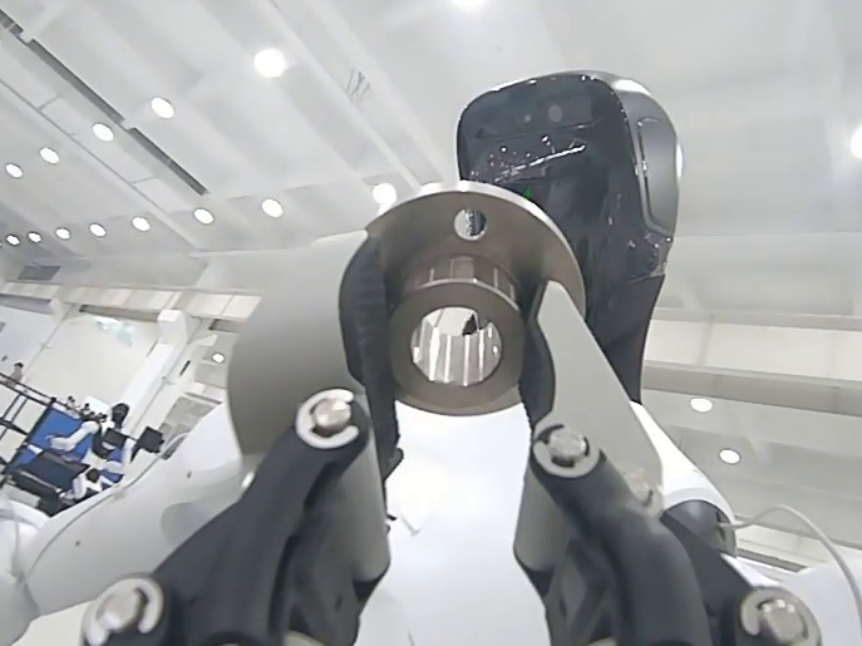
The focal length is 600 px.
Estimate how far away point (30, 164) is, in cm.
791.8
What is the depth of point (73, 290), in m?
7.802
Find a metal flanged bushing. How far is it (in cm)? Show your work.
Location: (471, 252)
Opposite edges: (462, 182), (500, 408)
Span in pixels = √((500 - 462)² + (408 - 182)²) = 229 px
Real span ≈ 5.1 cm
Distance from the camera = focal length · real span / span in pixels = 600 · 5.1 / 229 = 13.4 cm
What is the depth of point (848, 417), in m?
6.236
